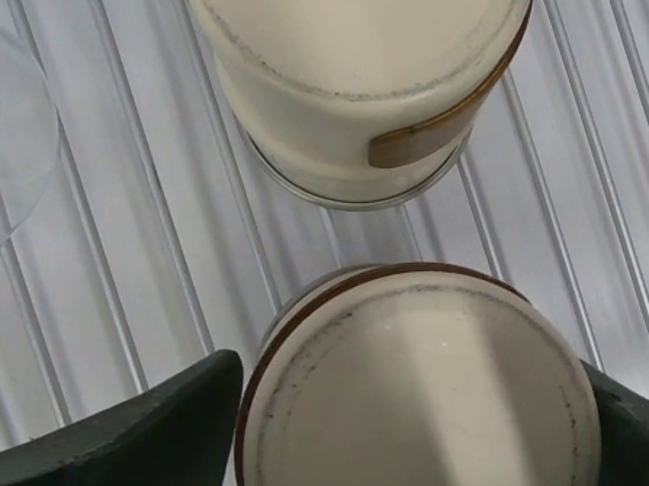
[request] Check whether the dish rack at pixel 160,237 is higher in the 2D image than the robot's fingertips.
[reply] Yes.
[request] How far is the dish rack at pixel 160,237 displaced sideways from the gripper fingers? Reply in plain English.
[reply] Best guess: 8.9 centimetres to the left.
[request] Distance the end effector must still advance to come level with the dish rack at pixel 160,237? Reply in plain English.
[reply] About 7.2 centimetres, forward only.
